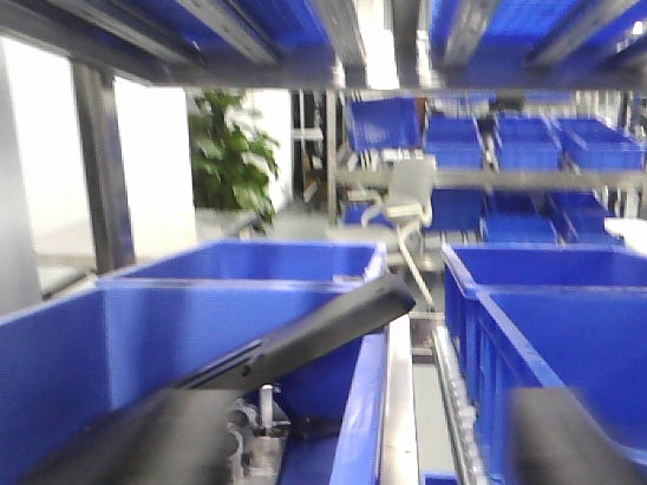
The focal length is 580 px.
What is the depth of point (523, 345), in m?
0.517
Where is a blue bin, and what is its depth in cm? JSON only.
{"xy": [305, 264], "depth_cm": 104.4}
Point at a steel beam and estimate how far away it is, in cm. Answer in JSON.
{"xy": [468, 20], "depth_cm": 73.8}
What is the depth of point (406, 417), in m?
0.581
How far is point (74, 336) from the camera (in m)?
0.631
